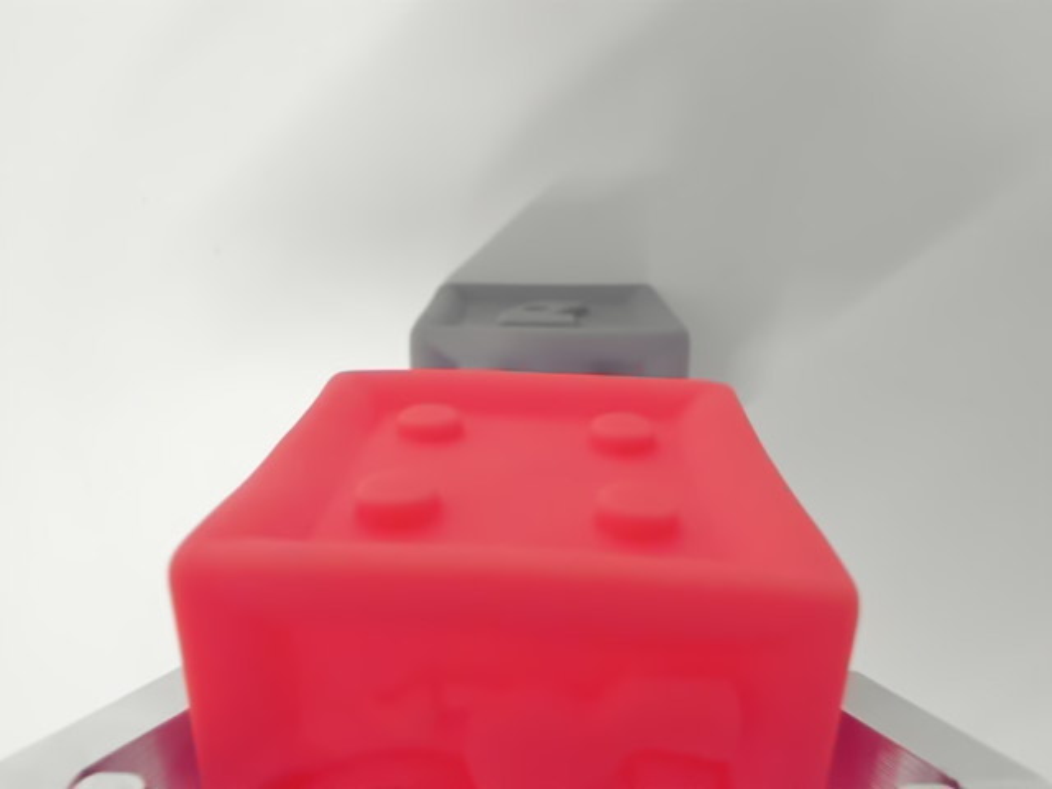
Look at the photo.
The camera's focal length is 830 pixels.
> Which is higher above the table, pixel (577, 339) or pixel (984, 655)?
Pixel (577, 339)
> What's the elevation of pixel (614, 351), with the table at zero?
0.050 meters
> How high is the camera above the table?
0.208 meters
